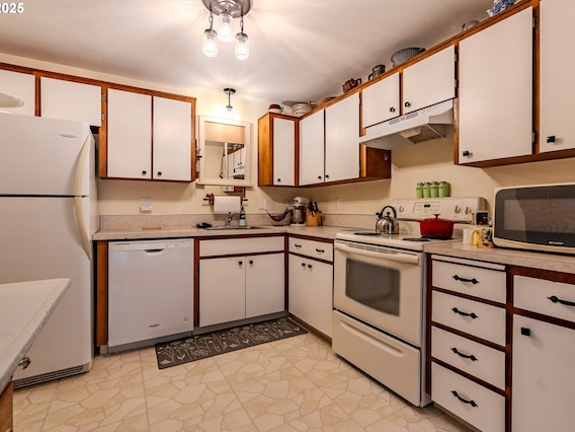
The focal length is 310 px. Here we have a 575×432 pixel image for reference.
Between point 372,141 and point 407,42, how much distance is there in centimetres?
77

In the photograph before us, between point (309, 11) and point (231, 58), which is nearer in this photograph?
point (309, 11)

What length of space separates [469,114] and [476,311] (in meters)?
1.10

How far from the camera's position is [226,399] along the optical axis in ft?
6.07

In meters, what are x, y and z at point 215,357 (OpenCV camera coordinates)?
(-0.54, 1.05, 2.36)

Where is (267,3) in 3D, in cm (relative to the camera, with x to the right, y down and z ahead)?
(-12, -129, 190)

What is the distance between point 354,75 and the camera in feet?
9.52

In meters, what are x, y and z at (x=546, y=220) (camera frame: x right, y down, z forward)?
(1.16, 0.02, 1.35)

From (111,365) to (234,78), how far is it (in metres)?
2.58

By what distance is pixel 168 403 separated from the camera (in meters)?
1.82

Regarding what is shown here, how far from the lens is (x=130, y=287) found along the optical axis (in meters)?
2.45

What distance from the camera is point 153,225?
309 cm

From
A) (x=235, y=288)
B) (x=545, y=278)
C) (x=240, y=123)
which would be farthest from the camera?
(x=240, y=123)

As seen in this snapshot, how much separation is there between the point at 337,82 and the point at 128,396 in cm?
302

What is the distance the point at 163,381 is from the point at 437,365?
65.8 inches

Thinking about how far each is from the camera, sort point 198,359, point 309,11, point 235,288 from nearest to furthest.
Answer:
point 309,11
point 198,359
point 235,288

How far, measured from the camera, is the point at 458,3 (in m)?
1.86

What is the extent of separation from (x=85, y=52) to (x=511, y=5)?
2.93m

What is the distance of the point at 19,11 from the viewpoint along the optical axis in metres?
2.05

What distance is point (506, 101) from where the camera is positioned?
62.0 inches

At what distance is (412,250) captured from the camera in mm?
1695

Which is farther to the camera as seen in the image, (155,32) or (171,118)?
(171,118)

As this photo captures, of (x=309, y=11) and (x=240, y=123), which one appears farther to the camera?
(x=240, y=123)
